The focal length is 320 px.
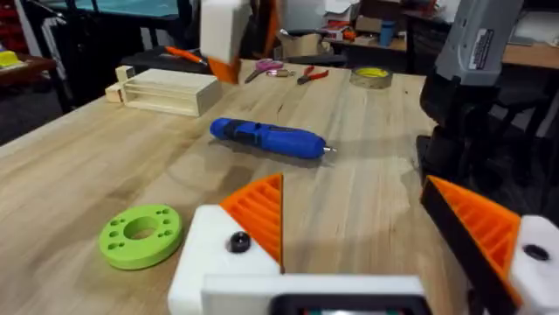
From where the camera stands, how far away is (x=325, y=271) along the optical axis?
0.337 m

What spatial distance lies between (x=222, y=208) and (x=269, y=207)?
0.025 m

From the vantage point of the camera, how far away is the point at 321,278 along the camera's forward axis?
106 mm

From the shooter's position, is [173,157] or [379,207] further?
[173,157]

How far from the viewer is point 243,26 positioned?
0.306m

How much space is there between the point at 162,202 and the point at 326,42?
160.0cm

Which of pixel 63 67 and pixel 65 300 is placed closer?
pixel 65 300

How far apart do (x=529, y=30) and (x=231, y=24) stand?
206.0 centimetres

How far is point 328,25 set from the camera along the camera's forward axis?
2.014 meters

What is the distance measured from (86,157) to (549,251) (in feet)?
1.894

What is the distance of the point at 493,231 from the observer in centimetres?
15.7

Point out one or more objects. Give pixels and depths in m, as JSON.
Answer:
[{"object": "yellow tape roll", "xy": [371, 77], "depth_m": 0.794}, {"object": "wooden block", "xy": [167, 90], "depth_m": 0.661}]

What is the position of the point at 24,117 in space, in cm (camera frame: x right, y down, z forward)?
(-191.4, -32.5, 240.4)

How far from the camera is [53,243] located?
36.7cm

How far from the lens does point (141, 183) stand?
1.524ft

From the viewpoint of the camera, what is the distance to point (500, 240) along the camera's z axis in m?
0.153

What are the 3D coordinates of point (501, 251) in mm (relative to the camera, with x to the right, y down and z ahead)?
(104, 42, 147)

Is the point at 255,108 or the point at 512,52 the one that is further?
the point at 512,52
